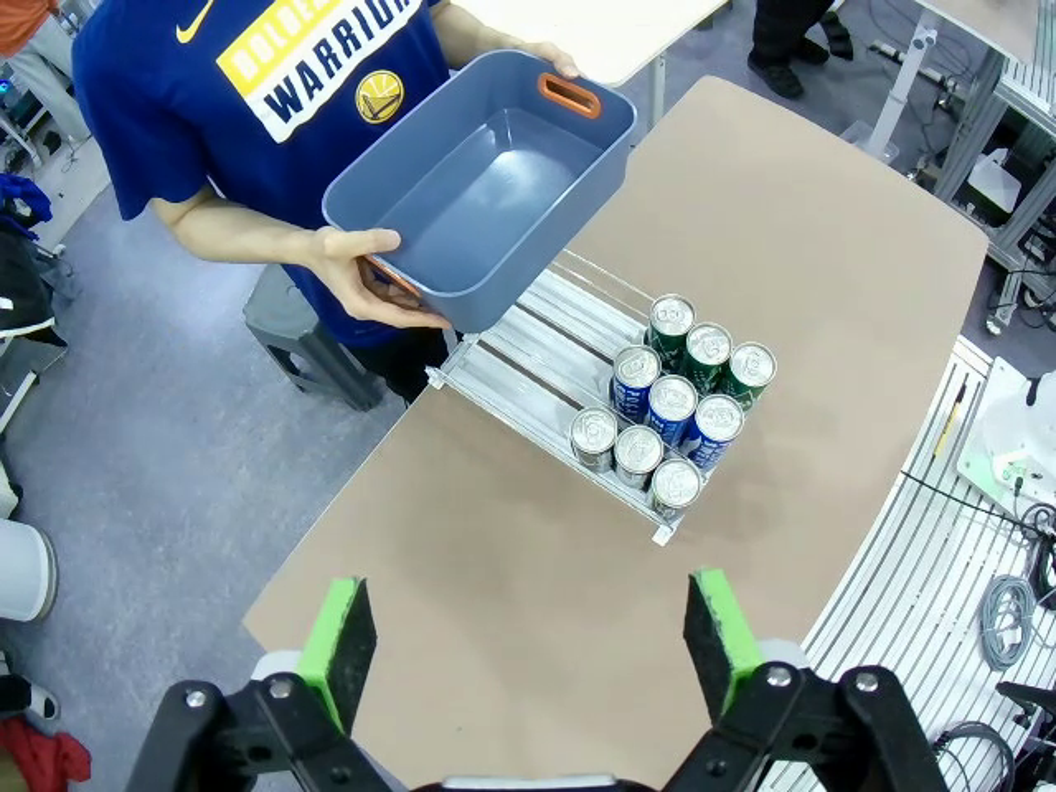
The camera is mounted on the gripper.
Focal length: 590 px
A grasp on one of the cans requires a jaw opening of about 5cm.
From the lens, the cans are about 61cm away.
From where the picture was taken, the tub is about 62cm away.
